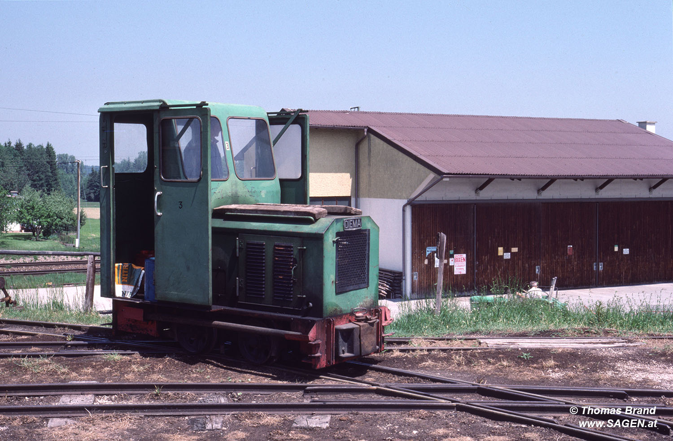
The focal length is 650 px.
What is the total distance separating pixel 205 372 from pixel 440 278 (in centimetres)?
526

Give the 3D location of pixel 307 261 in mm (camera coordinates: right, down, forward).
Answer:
(-352, 494, 7801)

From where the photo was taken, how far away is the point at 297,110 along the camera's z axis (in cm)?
941

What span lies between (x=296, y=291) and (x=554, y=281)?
849 cm

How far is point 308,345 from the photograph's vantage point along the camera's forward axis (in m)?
7.68

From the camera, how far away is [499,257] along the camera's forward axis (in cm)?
1916

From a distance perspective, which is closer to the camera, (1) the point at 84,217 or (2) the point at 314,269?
(2) the point at 314,269

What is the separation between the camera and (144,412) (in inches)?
265

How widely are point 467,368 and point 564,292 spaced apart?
11957 millimetres

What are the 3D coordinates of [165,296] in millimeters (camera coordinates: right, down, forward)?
(-2253, 1007, 8602)

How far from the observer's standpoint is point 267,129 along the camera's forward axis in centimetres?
909

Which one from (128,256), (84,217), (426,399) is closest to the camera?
(426,399)

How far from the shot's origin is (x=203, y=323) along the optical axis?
840 cm

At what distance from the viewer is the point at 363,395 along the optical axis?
7289 millimetres

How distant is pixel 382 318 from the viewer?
8570 mm

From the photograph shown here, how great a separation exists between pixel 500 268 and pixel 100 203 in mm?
13119

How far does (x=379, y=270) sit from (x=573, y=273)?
602 centimetres

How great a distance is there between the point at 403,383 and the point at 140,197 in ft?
16.5

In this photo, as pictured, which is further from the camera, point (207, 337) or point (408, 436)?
point (207, 337)

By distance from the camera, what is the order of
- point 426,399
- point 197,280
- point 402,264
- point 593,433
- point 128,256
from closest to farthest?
1. point 593,433
2. point 426,399
3. point 197,280
4. point 128,256
5. point 402,264

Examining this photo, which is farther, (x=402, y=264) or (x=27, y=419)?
(x=402, y=264)

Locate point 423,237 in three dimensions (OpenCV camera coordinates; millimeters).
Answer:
(2465, 469, 18406)

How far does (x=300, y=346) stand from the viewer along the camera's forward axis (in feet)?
25.8
